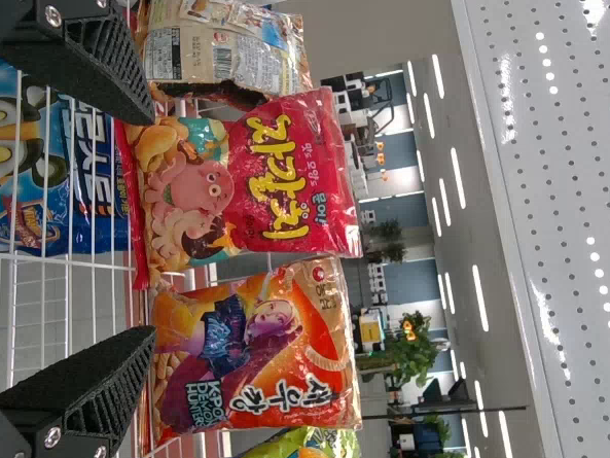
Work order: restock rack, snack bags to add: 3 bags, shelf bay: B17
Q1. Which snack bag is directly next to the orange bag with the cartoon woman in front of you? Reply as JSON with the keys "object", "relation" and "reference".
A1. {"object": "red snack bag with a pink octopus", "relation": "next to", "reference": "orange snack bag with a cartoon woman"}

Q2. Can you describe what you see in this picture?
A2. Your open black gripper is in front of colorful snack bags on a white wire rack, in a large room with plants and ceiling lights, all seen turned sideways.

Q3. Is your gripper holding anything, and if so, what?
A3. Nothing; the jaws are open.

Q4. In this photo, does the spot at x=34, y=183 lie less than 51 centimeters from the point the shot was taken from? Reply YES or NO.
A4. YES

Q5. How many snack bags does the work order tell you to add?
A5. 3 bags

